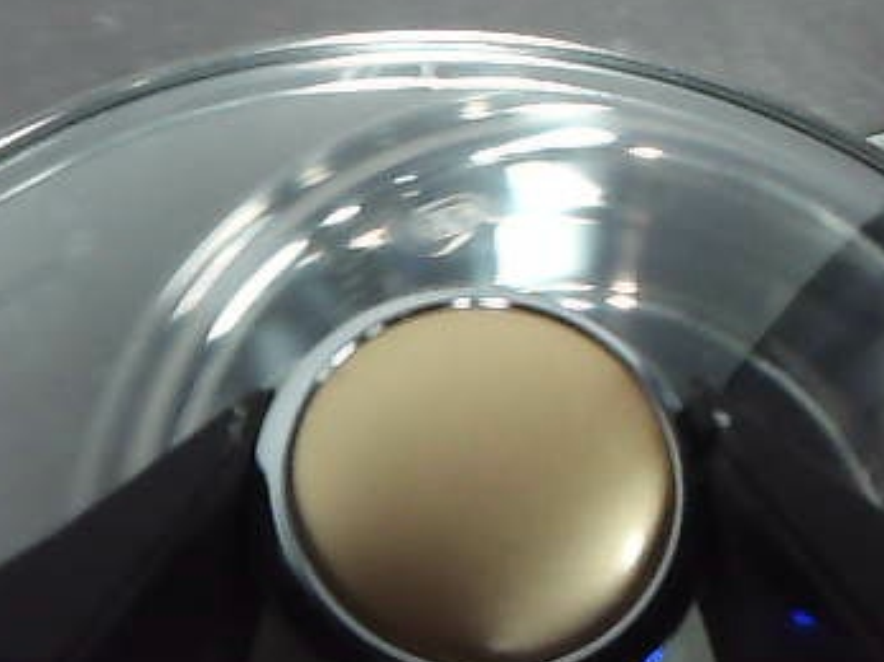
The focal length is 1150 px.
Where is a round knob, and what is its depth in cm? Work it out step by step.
Pixel: (485, 474)
Edges: (291, 488), (676, 488)
Apparent size = 676 - 291 = 385 px
Actual size ≈ 3.5 cm
Distance = focal length × actual size / apparent size = 1150 × 3.5 / 385 = 10.5 cm
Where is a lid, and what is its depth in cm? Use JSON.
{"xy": [370, 276], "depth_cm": 17.8}
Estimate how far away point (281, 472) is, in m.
0.105
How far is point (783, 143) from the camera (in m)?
0.182
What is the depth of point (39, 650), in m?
0.077
